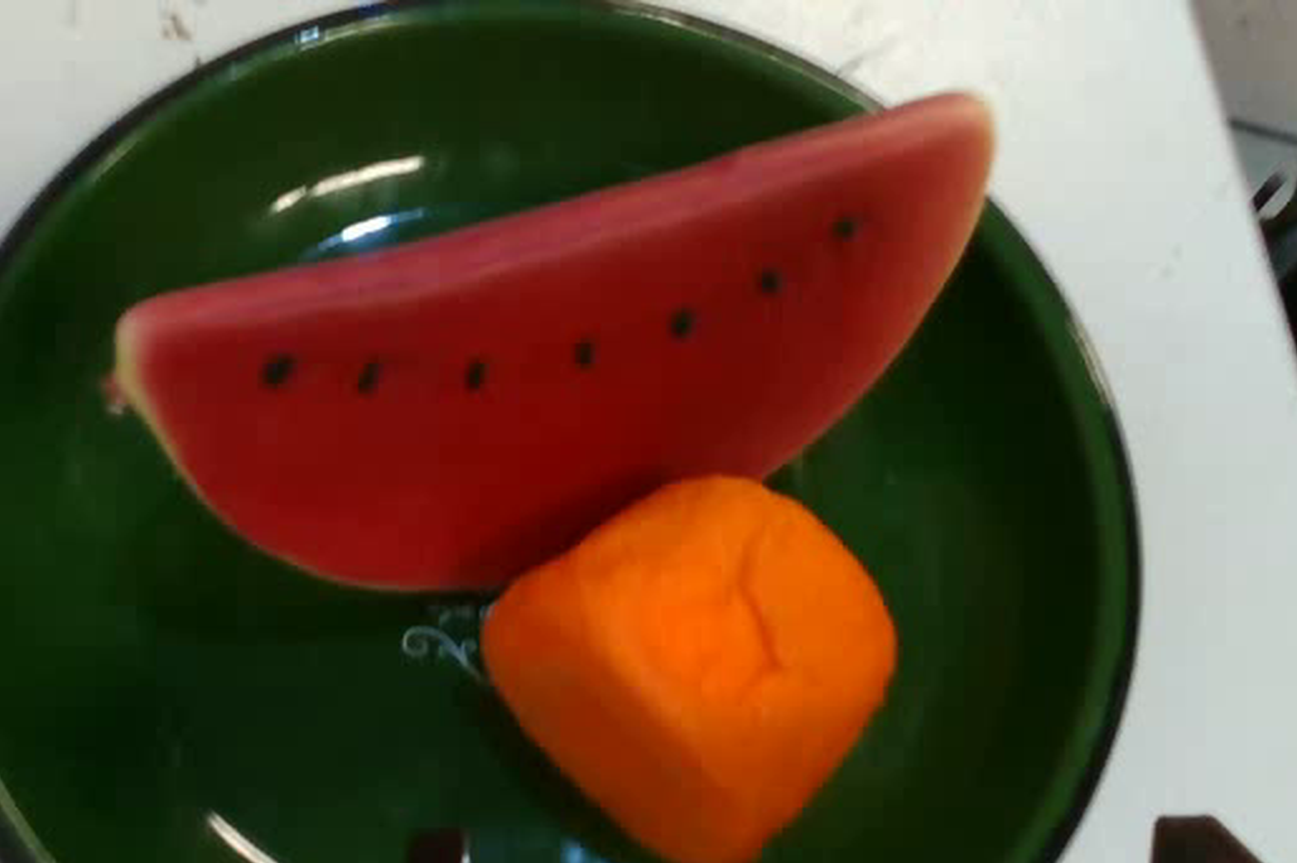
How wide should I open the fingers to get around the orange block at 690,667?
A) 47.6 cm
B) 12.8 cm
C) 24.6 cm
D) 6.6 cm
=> D
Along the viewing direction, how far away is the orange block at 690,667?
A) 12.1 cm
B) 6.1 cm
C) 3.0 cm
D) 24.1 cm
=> D
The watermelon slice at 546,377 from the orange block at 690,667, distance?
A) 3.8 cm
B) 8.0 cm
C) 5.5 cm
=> C
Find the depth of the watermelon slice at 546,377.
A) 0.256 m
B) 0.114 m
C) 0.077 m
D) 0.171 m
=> A
